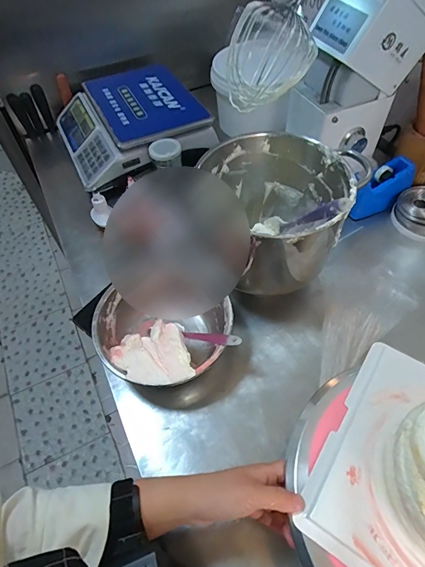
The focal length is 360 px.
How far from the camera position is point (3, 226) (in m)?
1.82

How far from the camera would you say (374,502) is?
34.0 cm

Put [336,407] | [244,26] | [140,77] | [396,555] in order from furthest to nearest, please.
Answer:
[140,77] → [244,26] → [336,407] → [396,555]

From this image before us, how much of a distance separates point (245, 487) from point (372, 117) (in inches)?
27.14

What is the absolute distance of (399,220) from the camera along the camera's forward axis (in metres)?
0.73

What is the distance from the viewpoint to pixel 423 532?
0.29 metres

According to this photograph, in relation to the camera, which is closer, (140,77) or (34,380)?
(140,77)

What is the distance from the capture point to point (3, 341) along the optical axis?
1.45m

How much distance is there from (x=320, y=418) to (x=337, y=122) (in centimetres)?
54.5

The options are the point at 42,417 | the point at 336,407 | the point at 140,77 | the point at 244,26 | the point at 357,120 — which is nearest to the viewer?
the point at 336,407

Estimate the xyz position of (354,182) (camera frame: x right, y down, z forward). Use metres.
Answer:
(0.200, -0.143, 0.501)

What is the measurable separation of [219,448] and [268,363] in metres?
0.15

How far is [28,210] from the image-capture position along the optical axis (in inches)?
73.42

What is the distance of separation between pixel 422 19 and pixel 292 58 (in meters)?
0.23

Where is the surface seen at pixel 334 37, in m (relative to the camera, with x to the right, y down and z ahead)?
(0.204, -0.412, 0.597)

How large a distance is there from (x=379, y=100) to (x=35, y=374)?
1415 millimetres

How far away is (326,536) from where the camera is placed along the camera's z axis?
13.16 inches

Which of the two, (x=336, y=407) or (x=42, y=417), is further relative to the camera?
(x=42, y=417)

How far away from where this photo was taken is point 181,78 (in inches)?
42.02

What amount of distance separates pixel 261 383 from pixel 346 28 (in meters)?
0.59

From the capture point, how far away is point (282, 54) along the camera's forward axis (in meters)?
0.55

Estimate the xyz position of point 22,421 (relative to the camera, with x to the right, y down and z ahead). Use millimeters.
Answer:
(-685, 498, 1280)

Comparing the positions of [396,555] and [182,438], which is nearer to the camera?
[396,555]
